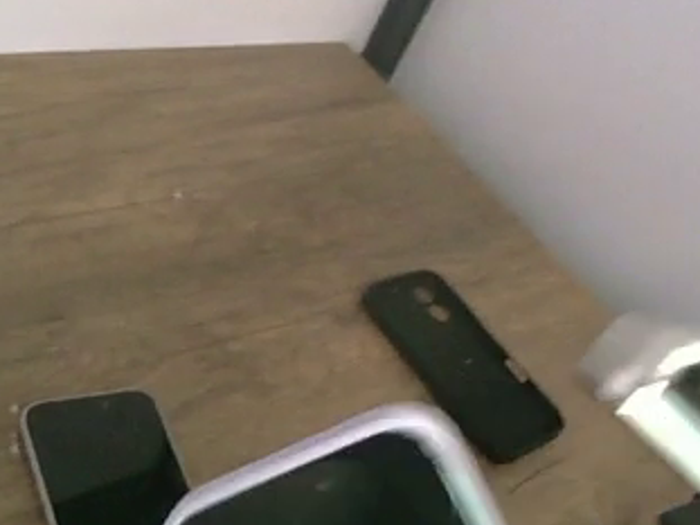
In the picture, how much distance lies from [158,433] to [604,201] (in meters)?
0.484

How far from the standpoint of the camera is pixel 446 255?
0.692m

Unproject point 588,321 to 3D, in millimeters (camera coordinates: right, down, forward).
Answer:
(191, 48, 713)

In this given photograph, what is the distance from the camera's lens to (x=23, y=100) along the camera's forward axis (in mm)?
611

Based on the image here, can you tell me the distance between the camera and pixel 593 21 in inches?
30.36

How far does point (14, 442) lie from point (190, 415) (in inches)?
3.76

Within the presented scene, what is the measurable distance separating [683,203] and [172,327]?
444 mm

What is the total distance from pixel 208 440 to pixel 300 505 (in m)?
0.264

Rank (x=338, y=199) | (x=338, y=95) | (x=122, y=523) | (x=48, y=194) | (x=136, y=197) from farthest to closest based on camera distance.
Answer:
(x=338, y=95), (x=338, y=199), (x=136, y=197), (x=48, y=194), (x=122, y=523)

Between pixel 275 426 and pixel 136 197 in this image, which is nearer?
pixel 275 426

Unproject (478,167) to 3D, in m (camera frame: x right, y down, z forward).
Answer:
(0.124, -0.091, 0.872)

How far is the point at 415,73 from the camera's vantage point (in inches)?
35.97

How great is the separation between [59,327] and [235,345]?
10.4 centimetres

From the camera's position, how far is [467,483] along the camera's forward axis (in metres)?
0.212

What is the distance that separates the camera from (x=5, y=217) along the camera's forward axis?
20.62 inches

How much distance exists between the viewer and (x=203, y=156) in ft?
2.139

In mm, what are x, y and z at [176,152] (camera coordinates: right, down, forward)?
(-126, -79, 643)

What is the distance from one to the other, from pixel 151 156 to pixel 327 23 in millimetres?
299

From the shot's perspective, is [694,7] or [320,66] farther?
[320,66]

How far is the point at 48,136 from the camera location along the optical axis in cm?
59.5

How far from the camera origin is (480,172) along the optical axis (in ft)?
2.856

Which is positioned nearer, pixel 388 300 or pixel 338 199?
pixel 388 300

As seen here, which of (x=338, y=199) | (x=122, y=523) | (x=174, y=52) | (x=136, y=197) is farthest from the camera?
(x=174, y=52)
